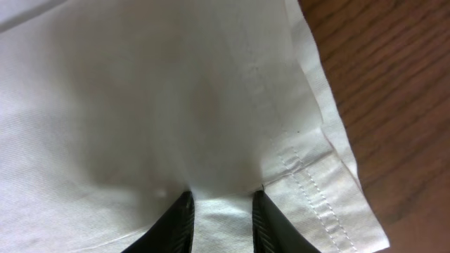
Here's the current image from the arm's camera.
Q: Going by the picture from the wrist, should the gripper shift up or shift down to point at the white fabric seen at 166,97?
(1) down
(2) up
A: (2)
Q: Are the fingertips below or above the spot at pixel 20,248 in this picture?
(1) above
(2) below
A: (1)
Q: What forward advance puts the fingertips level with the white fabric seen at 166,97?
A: 0.8cm
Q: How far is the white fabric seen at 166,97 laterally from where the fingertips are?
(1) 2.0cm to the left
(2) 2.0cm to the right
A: (1)
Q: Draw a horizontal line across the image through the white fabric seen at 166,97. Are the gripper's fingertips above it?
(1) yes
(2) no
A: (2)
